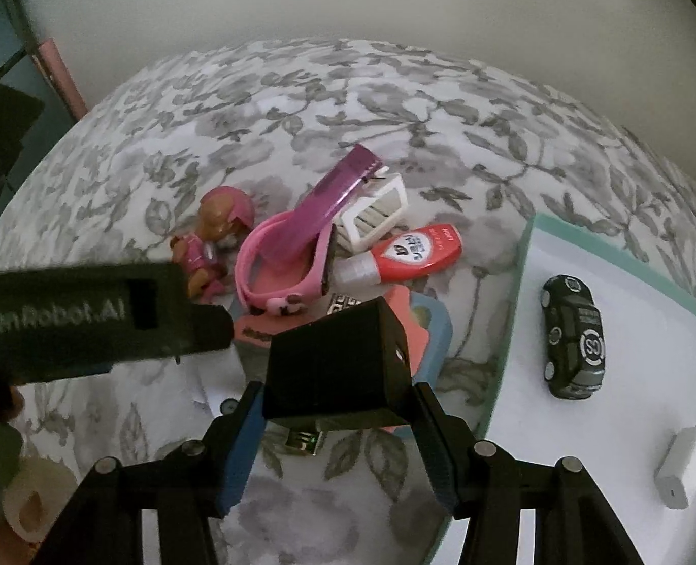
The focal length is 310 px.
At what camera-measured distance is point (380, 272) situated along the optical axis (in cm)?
17.0

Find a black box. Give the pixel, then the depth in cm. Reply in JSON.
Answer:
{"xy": [337, 359], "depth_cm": 9.9}

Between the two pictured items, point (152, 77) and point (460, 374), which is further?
point (152, 77)

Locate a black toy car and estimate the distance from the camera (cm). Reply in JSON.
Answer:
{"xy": [576, 337], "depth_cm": 12.6}

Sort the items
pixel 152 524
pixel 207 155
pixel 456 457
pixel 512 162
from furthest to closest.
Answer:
pixel 207 155
pixel 512 162
pixel 152 524
pixel 456 457

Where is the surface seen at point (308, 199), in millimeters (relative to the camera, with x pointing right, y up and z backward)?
(-20, 44, -159)

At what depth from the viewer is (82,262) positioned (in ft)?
0.72

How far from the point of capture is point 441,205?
20.8 centimetres

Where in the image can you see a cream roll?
[33,501]

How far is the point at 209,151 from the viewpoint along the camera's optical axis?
0.27 meters

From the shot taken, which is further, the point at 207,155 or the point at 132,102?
the point at 132,102

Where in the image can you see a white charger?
[683,463]

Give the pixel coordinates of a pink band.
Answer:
(274, 263)

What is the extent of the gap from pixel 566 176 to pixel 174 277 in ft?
0.97

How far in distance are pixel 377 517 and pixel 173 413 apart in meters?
0.13

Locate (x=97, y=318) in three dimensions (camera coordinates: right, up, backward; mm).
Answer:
(-55, -7, -52)

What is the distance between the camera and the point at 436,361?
142 millimetres

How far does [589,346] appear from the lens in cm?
12.1

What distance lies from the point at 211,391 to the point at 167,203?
17.6cm

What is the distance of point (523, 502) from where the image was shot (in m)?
0.06

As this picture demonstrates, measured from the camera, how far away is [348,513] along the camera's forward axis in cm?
12.3

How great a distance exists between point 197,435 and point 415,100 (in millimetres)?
342

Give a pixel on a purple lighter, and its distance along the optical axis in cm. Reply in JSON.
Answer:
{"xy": [330, 197], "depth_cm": 15.5}
